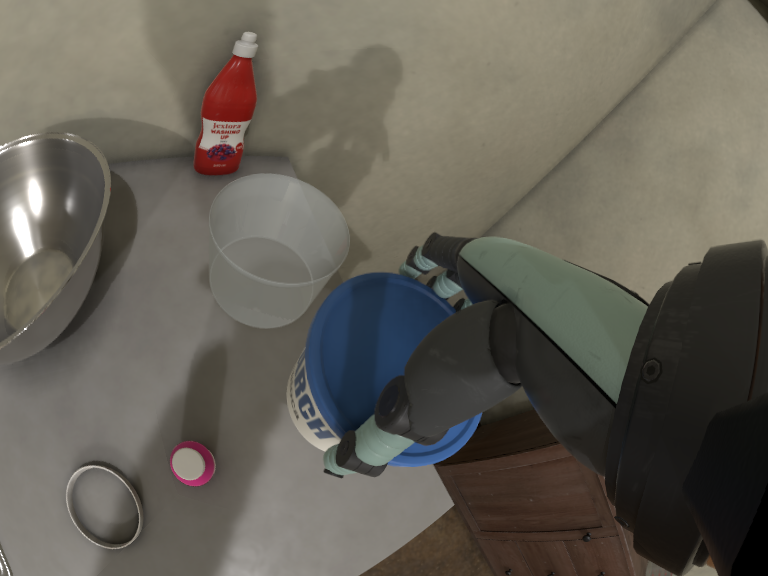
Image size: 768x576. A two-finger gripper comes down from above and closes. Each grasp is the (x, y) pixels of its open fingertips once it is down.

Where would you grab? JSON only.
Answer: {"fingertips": [[86, 461], [128, 549]]}

